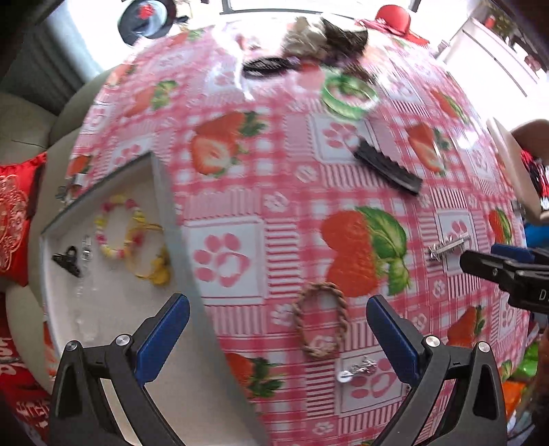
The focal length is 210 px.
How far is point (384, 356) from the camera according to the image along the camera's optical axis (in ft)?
0.49

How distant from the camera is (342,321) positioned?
0.511 feet

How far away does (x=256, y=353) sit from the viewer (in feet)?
0.50

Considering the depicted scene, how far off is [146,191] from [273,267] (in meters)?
0.15

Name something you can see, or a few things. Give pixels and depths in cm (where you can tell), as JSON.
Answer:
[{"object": "bead bracelet", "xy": [118, 227]}, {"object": "small silver charm", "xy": [357, 369], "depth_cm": 14.8}, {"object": "table", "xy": [240, 191], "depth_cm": 18.6}, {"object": "white tray", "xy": [102, 319]}, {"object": "small clear clip", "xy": [85, 248]}, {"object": "little black clip", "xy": [69, 260]}]

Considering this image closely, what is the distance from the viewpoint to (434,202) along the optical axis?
185 mm

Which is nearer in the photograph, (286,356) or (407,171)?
(286,356)

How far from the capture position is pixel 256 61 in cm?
22.8

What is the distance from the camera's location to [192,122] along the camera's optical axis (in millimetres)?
209

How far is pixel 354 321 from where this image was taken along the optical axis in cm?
15.8

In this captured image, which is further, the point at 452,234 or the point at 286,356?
the point at 452,234

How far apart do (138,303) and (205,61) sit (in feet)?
1.18

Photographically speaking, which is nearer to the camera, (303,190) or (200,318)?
(200,318)

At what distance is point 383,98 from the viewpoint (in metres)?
0.23

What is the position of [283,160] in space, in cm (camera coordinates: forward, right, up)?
(19.4, 0.7, 7.0)

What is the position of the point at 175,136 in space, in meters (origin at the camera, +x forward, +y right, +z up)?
(0.205, -0.116, 0.113)

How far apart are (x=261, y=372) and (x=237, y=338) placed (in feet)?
0.12

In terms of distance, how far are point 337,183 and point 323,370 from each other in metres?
0.17
